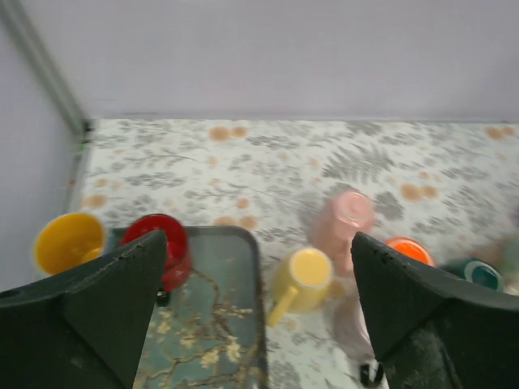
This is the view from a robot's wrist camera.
Query: Tell me the sideways distance I'd have to cover to line up with the red mug located at [177, 271]. Reply in plain English.
Result: Just about 110 mm to the left.
Query: Tell me the sideways distance I'd have to cover to line up with the yellow mug located at [73, 239]. Reply in plain English.
Result: Just about 241 mm to the left.
Query: What forward advance puts the fingertips level with the red mug located at [177, 271]? Reply in plain English.
Result: 115 mm ahead.
